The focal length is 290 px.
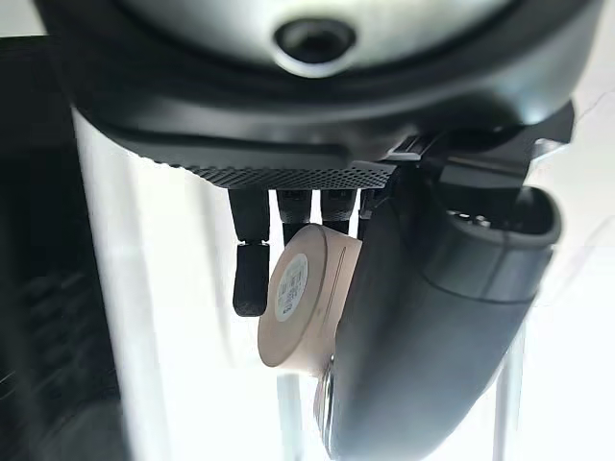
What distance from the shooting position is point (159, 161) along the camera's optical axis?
2.56 inches

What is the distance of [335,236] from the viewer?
0.414ft

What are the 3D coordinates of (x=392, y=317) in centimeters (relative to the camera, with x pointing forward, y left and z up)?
(6.7, -1.6, -1.7)

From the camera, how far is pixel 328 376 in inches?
4.25

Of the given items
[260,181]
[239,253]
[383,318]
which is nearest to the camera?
[383,318]

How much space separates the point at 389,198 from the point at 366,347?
1.49 inches

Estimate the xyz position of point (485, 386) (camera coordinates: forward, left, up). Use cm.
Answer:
(7.2, -4.0, -3.5)

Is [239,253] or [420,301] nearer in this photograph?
[420,301]

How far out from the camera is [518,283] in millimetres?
56

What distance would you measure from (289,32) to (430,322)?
0.059m

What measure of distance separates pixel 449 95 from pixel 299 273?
10.0cm

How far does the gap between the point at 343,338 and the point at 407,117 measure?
0.062 m

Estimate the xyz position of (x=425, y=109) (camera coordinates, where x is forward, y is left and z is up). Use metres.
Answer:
(0.050, -0.018, 0.023)

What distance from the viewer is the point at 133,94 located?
49 millimetres

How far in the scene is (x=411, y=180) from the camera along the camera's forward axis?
0.062 metres

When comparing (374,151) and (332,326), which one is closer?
(374,151)

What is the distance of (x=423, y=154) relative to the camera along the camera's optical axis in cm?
5.9

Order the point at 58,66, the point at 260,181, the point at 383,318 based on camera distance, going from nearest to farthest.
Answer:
the point at 58,66
the point at 383,318
the point at 260,181

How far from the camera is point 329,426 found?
96mm

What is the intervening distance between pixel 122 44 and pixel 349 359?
0.271 feet

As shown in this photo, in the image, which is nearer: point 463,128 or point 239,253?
point 463,128

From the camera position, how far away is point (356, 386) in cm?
8.0
